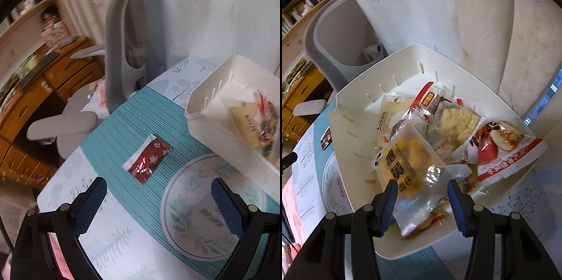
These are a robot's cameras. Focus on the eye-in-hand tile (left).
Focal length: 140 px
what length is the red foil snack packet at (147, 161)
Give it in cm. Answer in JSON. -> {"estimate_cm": 8.6}
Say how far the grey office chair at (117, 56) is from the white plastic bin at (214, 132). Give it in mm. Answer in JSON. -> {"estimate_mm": 253}
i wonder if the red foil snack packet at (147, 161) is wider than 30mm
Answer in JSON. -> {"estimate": true}
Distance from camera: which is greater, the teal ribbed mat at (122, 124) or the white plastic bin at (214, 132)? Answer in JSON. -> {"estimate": "teal ribbed mat"}
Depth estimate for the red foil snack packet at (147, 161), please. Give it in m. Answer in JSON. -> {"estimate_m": 0.243}
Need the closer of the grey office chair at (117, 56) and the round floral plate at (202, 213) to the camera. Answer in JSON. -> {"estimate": "round floral plate"}
